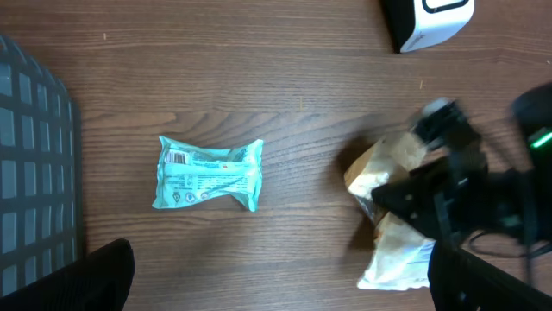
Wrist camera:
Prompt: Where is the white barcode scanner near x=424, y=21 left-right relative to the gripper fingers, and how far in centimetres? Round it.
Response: right 18 centimeters

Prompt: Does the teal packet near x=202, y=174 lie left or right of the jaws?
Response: left

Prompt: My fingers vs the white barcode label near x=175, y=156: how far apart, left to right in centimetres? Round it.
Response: left 12 centimeters

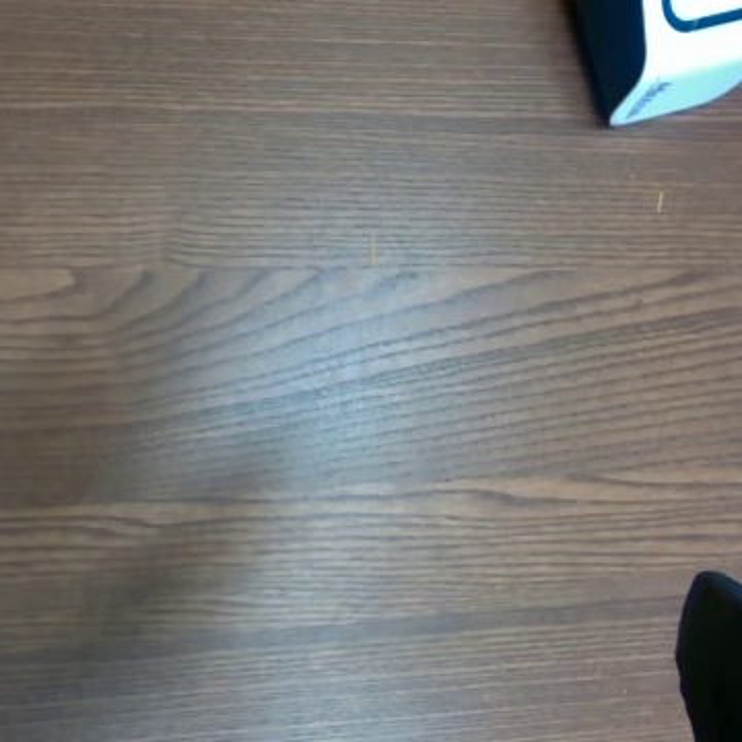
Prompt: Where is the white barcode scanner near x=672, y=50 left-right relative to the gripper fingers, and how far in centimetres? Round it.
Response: right 19 centimeters

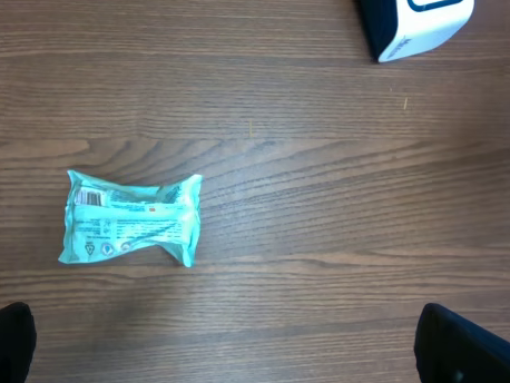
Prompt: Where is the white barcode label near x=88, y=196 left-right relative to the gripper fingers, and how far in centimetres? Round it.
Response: left 12 centimeters

